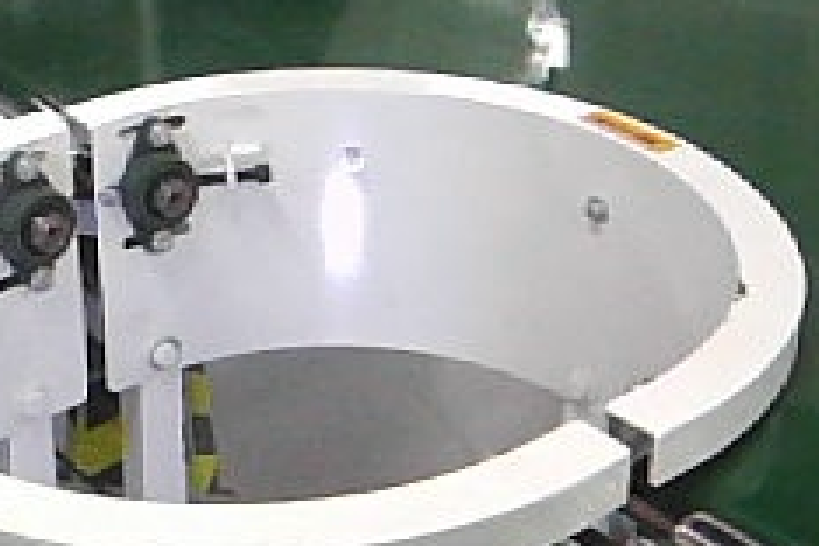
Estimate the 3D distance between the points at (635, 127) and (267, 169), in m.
0.287
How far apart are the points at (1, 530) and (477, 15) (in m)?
0.900
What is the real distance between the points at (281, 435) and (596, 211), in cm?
118.5
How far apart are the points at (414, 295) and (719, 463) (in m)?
0.487
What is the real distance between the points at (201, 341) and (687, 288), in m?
0.409
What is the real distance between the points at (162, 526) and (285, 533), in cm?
5.8
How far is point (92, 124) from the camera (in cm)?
127.4
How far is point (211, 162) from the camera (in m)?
1.318
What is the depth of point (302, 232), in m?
1.365
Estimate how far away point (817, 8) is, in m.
1.685
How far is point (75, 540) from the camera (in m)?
0.803
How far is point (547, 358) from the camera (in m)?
1.333
